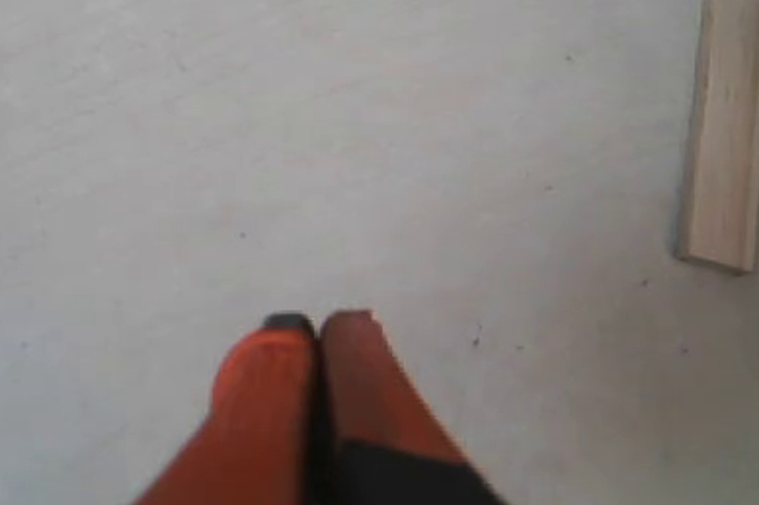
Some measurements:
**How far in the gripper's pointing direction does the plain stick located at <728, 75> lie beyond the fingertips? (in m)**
0.133

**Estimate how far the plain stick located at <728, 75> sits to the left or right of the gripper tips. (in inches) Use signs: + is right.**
4.1

